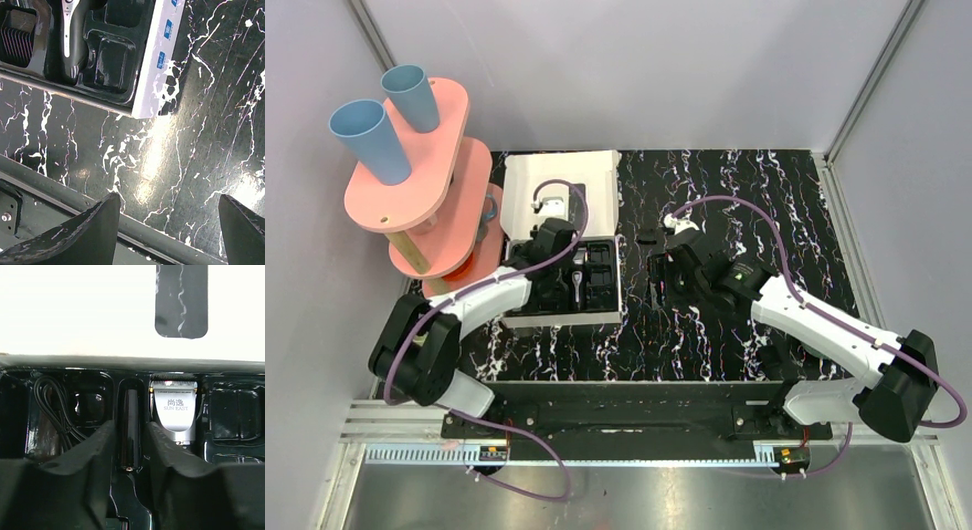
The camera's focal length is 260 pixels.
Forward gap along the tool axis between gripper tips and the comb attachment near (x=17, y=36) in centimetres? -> 21.3
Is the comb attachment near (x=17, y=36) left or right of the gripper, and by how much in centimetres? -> 16.8 to the left
